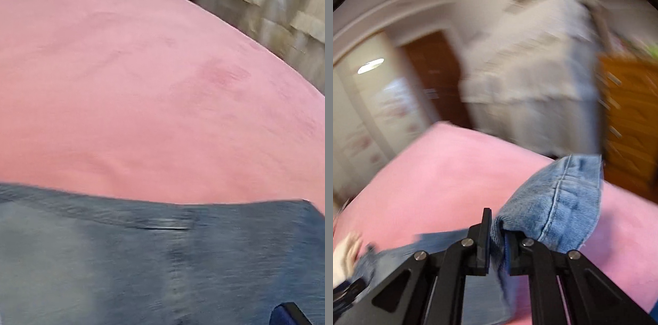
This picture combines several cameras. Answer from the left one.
The segment joining the pink bed at pixel [79, 76] and the blue denim jacket at pixel [111, 278] has a length of 351 mm.
A string stretched from point [77, 308] to point [119, 137] would measure 218 mm.
A straight line from point [61, 217] to point [80, 278] would be 67 mm long.
Relative to the camera, the pink bed at pixel [79, 76] sits at a depth of 501 mm.
The distance between the lens and point [153, 269] is 266 mm.
In terms of distance to the camera, between the blue denim jacket at pixel [111, 278] and point [318, 77] the larger belongs to point [318, 77].
Checking point [61, 217] against point [119, 137], the one with less depth is point [61, 217].
Relative to the camera, point [246, 11] sits at a depth of 1374 mm.
